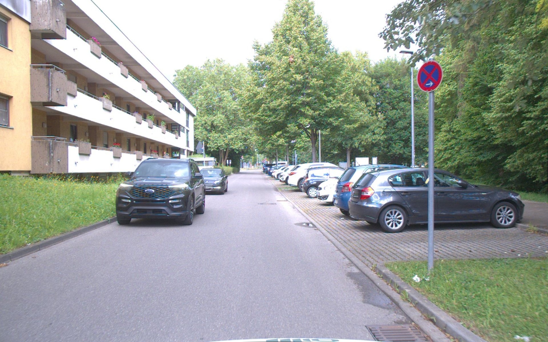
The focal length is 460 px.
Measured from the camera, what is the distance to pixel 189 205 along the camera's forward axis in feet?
39.8

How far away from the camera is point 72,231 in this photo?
10.2 metres

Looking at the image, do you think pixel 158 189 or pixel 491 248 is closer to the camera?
pixel 491 248

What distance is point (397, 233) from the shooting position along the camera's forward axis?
10.4 metres

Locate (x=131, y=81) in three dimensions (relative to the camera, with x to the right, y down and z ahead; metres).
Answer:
(-10.80, -6.08, 33.82)

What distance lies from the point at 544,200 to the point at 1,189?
1733cm

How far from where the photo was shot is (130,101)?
3692 cm

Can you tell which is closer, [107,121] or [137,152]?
[107,121]

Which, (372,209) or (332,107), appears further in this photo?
(332,107)

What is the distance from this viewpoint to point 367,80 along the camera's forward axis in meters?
57.9

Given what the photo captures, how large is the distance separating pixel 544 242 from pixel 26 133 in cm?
1763

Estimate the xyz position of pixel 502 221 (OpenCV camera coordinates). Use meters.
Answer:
(5.22, 1.19, 10.73)

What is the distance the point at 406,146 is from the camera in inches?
2577

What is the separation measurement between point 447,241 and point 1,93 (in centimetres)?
1536

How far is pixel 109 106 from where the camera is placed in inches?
1115

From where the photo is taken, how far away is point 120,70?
102 feet

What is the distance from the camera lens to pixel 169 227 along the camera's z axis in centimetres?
1193

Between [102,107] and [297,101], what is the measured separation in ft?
38.3

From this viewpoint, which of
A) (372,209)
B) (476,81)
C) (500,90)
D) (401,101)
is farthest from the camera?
(401,101)

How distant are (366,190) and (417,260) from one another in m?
3.87

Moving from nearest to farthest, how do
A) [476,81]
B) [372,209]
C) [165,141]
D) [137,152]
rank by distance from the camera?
[372,209]
[476,81]
[137,152]
[165,141]

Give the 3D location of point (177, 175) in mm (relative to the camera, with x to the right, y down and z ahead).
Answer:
(-2988, 209, 13659)

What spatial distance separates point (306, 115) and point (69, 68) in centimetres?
1391
